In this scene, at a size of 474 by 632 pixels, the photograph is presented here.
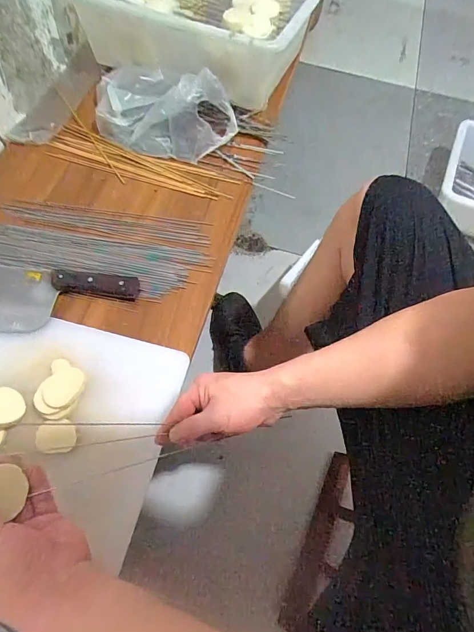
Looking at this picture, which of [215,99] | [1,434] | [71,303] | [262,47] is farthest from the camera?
[215,99]

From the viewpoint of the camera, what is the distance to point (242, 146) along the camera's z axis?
0.67 m

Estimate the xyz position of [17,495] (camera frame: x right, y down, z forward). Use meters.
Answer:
(-0.195, 0.160, 0.335)

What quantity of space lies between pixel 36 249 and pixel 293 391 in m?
0.43

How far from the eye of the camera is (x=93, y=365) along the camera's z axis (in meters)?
0.49

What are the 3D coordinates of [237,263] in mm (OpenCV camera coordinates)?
(1, -126, 911)

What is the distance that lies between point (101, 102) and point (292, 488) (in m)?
0.79

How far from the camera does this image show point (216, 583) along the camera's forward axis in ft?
2.04

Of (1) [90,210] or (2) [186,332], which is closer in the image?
(2) [186,332]

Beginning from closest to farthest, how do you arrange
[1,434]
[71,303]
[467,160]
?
[1,434] → [71,303] → [467,160]

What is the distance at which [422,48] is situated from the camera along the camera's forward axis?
124.1cm

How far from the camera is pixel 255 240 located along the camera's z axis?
952 millimetres

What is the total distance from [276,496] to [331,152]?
86.4 centimetres

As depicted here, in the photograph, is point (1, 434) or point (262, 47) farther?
point (262, 47)

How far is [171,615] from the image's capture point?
0.880 feet

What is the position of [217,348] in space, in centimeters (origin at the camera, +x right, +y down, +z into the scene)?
(-4.0, 6.7, 77.2)

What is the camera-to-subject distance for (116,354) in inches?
19.37

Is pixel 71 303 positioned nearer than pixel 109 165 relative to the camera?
Yes

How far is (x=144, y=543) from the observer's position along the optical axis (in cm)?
63.8

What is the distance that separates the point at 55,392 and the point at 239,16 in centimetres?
68.5

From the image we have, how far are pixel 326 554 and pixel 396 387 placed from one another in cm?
43.0

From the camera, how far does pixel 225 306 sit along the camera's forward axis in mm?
792

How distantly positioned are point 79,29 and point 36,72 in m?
0.14
